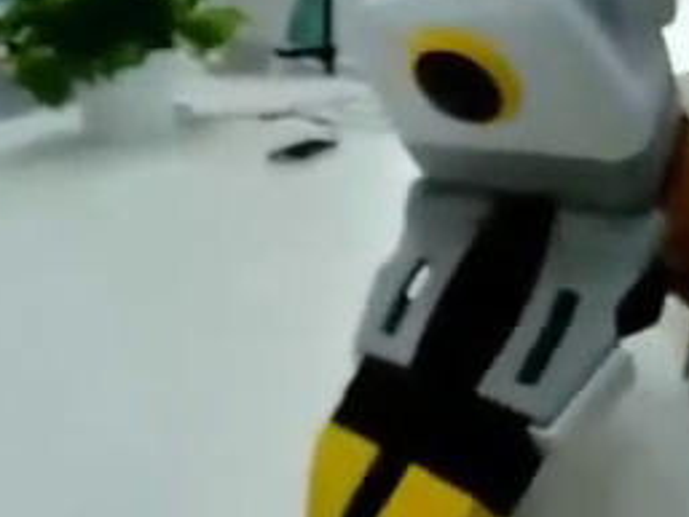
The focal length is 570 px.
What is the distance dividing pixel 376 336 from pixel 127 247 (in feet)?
0.865

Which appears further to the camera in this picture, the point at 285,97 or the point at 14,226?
the point at 285,97

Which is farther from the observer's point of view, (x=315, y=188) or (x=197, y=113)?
(x=197, y=113)

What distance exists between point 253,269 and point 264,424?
0.150m

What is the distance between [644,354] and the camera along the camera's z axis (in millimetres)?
284

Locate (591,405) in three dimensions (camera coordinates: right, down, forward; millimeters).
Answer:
(59, 32, 123)

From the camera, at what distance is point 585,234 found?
0.142 meters

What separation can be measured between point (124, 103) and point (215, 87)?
2.382 feet

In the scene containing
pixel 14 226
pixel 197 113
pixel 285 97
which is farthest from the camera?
pixel 285 97

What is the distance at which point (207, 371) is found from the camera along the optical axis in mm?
242

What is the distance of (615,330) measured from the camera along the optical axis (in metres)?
0.125

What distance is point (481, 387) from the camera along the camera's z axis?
0.444 feet

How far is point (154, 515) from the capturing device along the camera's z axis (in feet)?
0.530

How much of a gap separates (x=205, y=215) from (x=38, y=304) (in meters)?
0.174

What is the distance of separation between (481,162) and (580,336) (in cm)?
5.4

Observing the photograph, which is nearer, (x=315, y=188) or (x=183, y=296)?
(x=183, y=296)

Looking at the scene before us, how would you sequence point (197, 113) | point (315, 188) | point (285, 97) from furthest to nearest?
point (285, 97), point (197, 113), point (315, 188)

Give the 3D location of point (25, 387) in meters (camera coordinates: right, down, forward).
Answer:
(-0.141, 0.053, 0.220)

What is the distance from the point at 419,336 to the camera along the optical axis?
157 millimetres

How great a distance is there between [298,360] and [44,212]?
0.324 metres

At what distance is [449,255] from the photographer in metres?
0.167

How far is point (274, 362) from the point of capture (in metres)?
0.251

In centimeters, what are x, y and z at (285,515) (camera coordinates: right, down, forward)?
(-1.8, 8.1, 16.8)
